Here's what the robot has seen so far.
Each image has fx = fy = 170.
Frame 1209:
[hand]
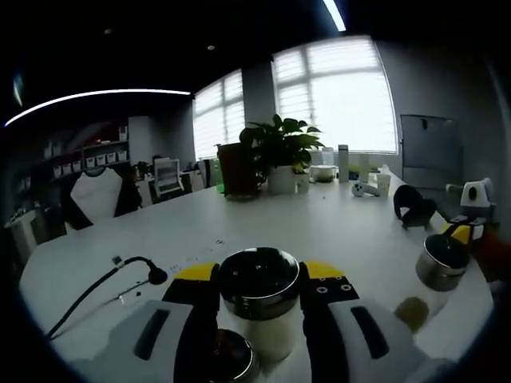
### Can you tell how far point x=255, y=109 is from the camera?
About 2.67 m.

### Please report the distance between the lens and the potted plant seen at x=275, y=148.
About 0.73 m.

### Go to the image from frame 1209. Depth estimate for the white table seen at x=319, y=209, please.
About 0.54 m.

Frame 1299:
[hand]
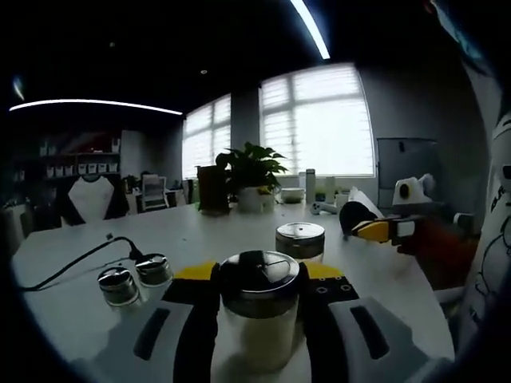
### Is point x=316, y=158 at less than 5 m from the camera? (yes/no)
Yes.

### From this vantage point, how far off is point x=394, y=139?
About 1.44 m.

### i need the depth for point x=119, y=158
About 3.48 m.

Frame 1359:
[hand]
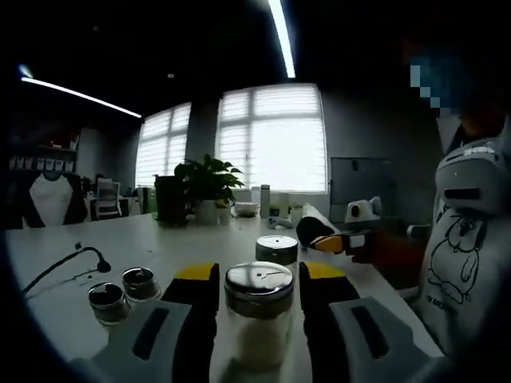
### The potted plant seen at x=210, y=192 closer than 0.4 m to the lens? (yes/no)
No.

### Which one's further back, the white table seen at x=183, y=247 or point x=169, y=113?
Point x=169, y=113.

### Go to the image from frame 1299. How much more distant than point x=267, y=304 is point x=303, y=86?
About 2.19 m.

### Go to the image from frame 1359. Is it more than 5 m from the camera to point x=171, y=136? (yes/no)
No.

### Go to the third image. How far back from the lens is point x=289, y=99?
About 2.41 m.

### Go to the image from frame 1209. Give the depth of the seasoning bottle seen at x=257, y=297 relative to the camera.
About 0.07 m.

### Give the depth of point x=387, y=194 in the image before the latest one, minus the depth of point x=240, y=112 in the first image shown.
-1.39 m.

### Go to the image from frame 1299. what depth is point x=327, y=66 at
About 1.98 m.

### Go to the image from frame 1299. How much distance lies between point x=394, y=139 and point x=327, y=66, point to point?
About 1.55 m.

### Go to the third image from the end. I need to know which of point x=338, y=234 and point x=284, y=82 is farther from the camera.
Point x=284, y=82.

